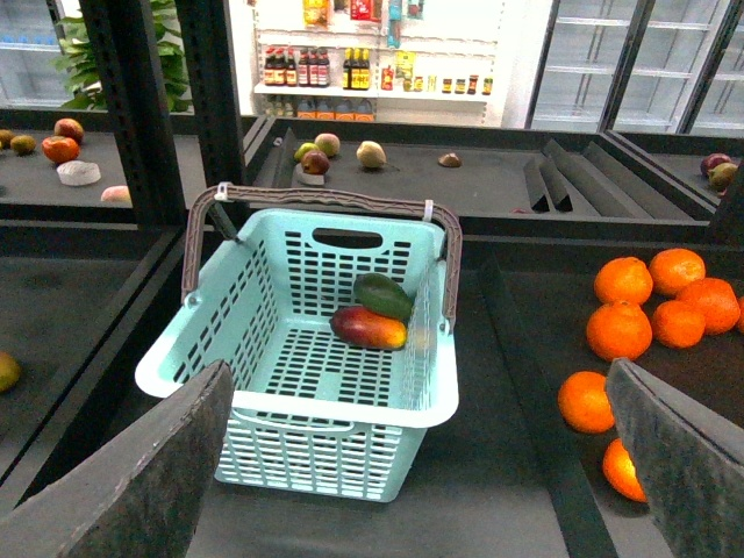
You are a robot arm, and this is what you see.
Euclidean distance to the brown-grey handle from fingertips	42.7 cm
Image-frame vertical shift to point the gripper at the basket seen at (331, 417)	Down
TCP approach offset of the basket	19.6 cm
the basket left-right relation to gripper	Left
